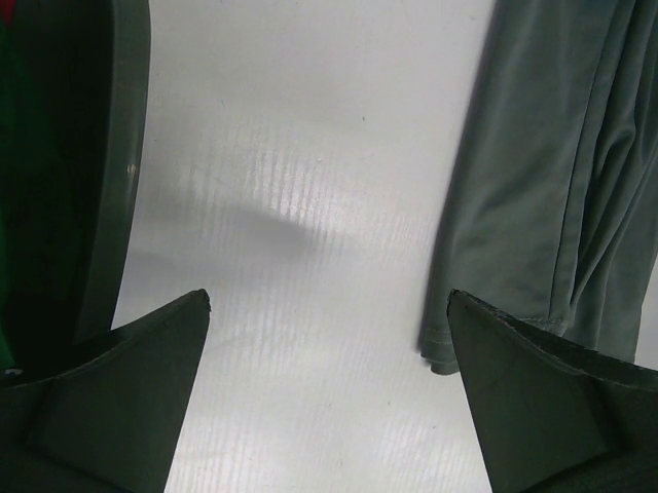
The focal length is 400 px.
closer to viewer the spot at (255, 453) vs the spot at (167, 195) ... The spot at (167, 195)
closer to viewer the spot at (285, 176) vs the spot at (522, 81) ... The spot at (285, 176)
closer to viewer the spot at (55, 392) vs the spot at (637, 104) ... The spot at (55, 392)
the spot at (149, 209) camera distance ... 169 mm
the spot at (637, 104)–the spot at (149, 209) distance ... 311 mm
